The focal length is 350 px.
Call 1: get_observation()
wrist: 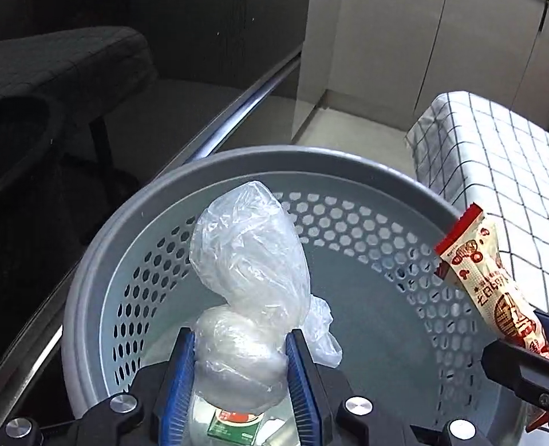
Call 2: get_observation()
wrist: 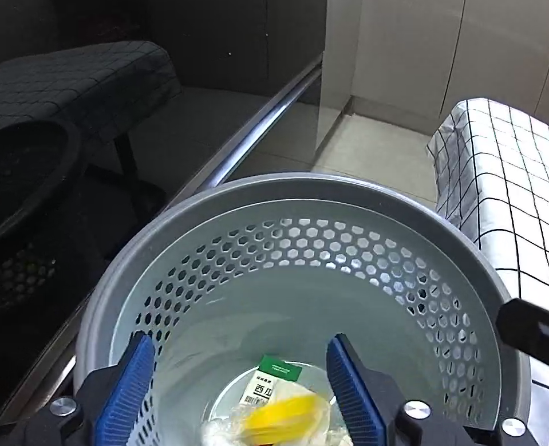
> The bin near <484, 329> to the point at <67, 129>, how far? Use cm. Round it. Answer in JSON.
{"value_cm": 31}
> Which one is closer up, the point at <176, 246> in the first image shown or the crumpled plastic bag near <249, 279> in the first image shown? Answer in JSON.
{"value": "crumpled plastic bag near <249, 279> in the first image shown"}
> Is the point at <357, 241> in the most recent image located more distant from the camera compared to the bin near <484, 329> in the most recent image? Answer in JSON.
{"value": true}
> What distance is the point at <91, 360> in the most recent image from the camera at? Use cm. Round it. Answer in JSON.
{"value_cm": 15}
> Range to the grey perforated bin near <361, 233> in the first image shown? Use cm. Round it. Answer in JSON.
{"value_cm": 29}
